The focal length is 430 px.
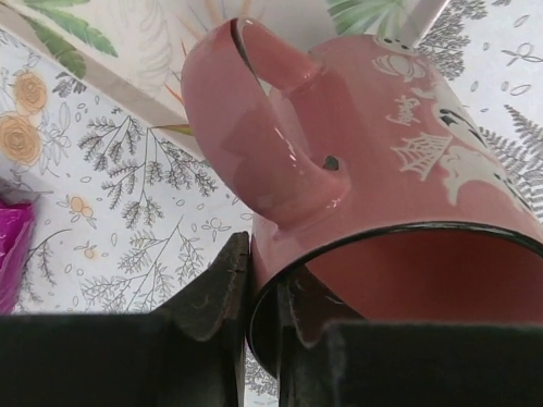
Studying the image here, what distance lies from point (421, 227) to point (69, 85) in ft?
0.91

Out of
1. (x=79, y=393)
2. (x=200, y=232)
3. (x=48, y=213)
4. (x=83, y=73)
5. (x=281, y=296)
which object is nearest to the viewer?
(x=79, y=393)

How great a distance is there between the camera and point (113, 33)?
263mm

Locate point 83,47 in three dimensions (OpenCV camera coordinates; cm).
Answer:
(-12.3, -10.2, 27.1)

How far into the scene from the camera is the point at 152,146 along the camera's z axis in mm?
292

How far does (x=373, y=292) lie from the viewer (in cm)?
15.7

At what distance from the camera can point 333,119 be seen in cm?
12.1

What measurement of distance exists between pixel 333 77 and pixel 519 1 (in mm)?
146

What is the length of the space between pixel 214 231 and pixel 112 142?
0.316 feet

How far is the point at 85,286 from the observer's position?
13.99 inches

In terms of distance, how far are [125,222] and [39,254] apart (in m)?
0.09

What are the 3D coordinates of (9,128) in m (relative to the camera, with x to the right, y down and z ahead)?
(-0.198, -0.056, 0.314)

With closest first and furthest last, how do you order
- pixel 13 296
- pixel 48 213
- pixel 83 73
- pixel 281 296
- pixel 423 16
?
pixel 281 296, pixel 423 16, pixel 83 73, pixel 48 213, pixel 13 296

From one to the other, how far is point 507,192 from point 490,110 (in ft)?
0.52

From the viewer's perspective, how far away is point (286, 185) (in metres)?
0.09

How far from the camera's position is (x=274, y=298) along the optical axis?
0.342ft

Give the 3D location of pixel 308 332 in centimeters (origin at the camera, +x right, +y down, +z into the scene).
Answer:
(0.6, 2.0, 6.7)

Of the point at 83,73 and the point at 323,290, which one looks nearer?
the point at 323,290

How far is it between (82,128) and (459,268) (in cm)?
26.4

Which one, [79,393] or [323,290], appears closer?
[79,393]

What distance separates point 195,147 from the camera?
0.875 feet

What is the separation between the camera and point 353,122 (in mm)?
117

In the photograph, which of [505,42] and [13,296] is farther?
[13,296]
